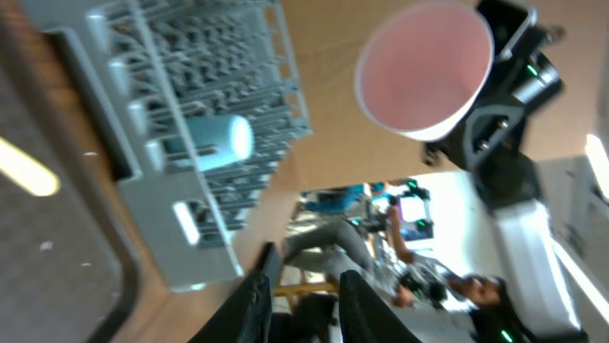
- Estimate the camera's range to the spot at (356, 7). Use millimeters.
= 773
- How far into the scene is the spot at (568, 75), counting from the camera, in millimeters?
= 763
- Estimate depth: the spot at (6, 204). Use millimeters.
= 244
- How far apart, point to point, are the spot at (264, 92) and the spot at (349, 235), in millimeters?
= 1621
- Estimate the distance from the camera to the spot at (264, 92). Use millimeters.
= 653
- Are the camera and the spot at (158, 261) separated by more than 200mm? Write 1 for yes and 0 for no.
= 1
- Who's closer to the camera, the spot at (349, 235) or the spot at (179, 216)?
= spot at (179, 216)
